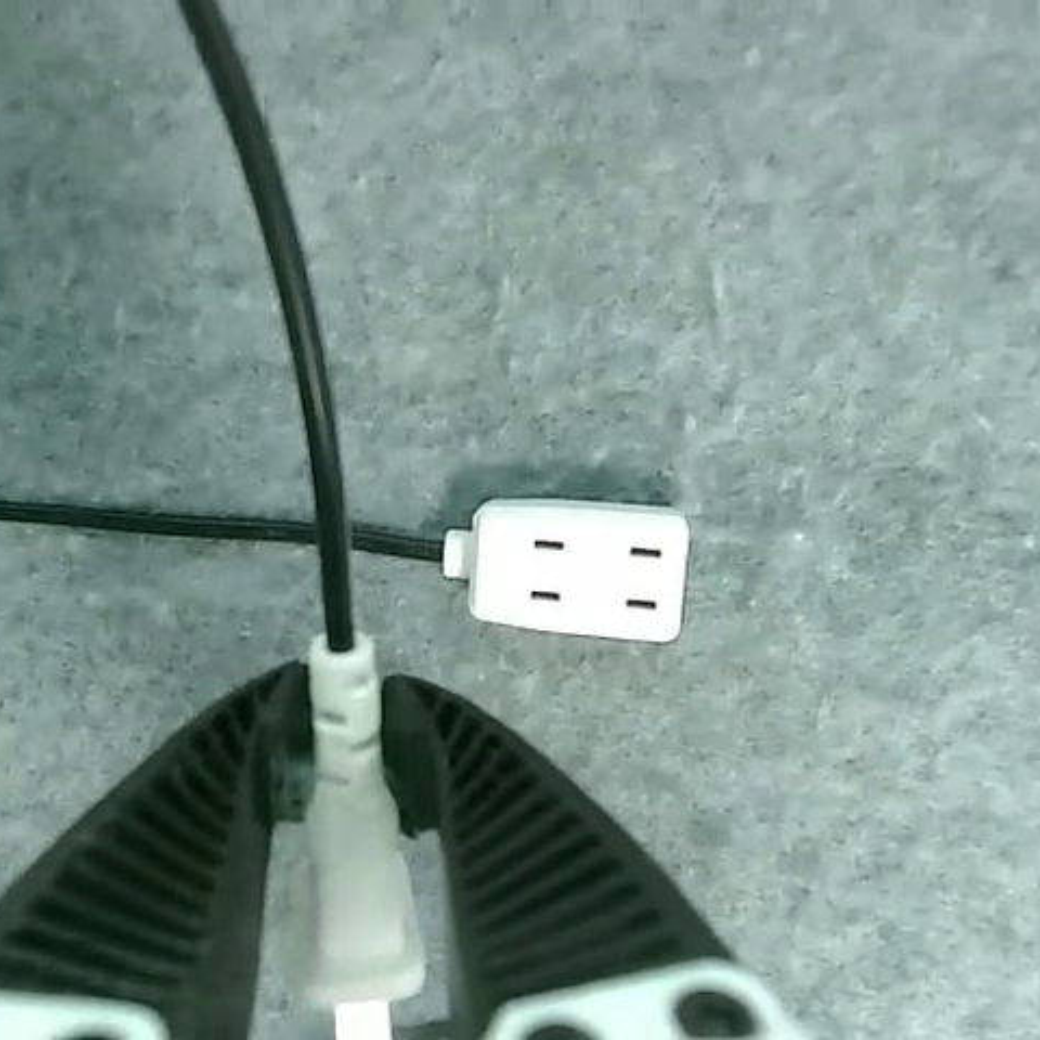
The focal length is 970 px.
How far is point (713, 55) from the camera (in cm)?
21.9
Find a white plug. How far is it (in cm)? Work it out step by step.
Location: (549, 564)
Edge pixels: (446, 556), (685, 577)
Apparent size = √((685 - 446)² + (577 - 556)²) = 240 px
Physical size ≈ 5.7 cm
Distance from the camera = focal length · physical size / apparent size = 970 · 5.7 / 240 = 23.0 cm
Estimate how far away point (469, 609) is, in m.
0.25
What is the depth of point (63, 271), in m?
0.24
